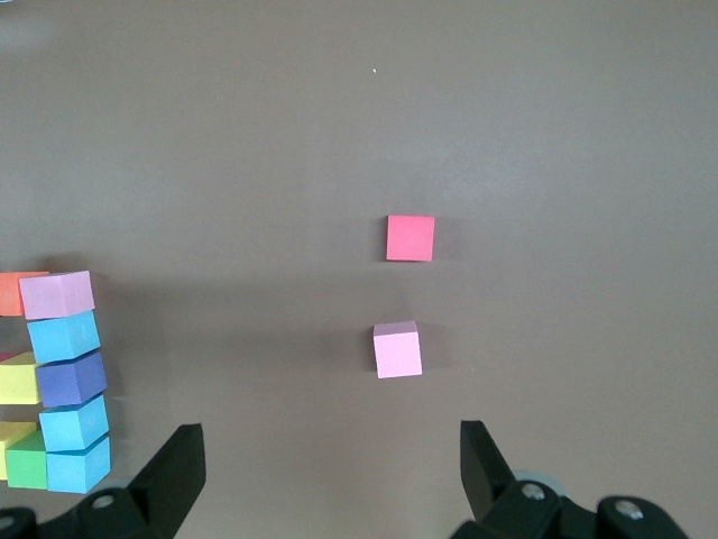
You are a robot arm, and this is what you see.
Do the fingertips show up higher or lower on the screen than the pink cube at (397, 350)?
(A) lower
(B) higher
(A) lower
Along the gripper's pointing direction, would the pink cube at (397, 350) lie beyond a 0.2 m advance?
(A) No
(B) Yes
(B) Yes
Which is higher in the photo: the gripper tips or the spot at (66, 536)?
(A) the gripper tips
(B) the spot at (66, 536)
(A) the gripper tips
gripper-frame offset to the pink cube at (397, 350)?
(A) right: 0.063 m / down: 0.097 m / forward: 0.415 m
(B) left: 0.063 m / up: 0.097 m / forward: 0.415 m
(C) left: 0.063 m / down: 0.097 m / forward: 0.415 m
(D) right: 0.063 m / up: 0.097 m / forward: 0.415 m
(A) right: 0.063 m / down: 0.097 m / forward: 0.415 m
